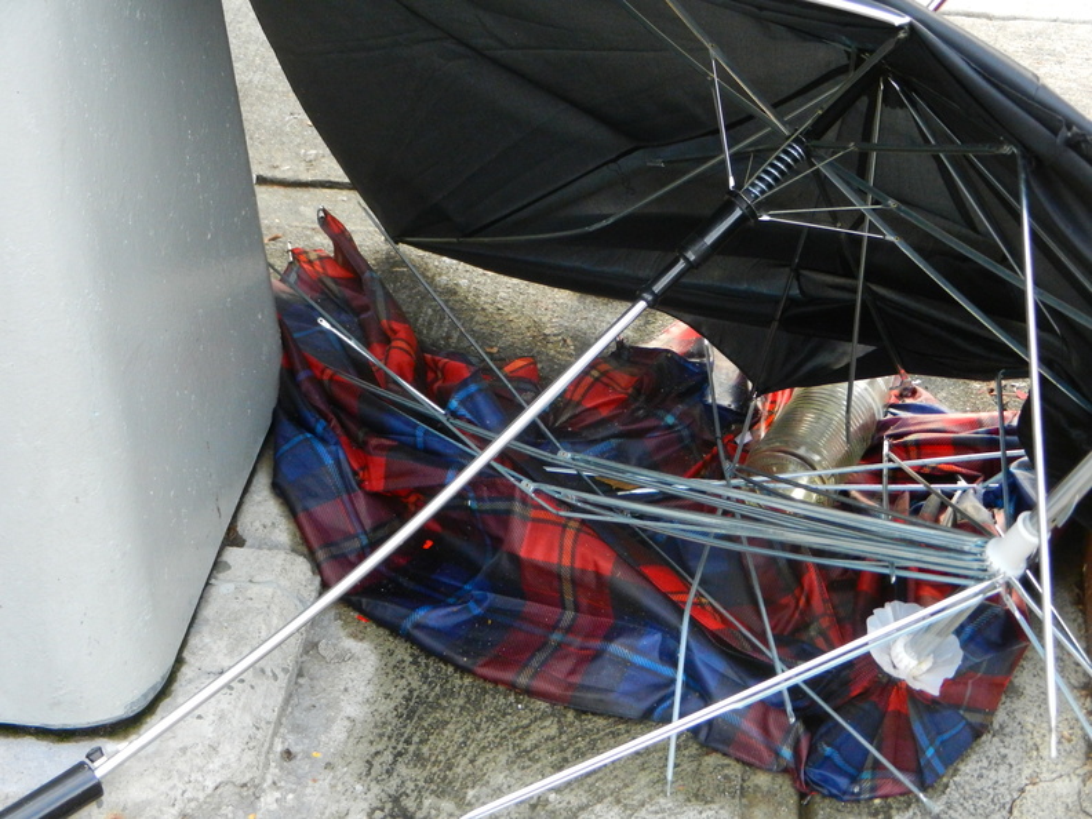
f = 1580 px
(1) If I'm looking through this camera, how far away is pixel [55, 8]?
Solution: 0.94 meters.
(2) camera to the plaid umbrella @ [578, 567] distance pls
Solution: 1.28 meters.
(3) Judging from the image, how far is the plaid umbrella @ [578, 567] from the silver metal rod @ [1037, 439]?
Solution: 0.44 meters.
